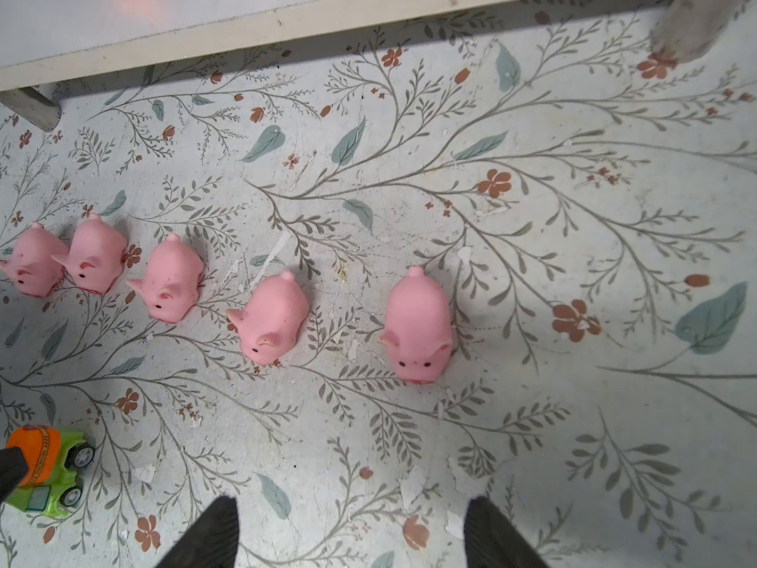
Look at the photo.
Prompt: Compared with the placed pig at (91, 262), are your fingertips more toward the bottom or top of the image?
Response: Bottom.

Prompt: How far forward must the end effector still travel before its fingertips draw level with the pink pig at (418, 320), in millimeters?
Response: 79 millimeters.

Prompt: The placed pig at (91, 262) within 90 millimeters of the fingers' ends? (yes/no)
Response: No.

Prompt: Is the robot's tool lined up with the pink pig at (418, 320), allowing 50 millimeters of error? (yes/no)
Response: Yes.

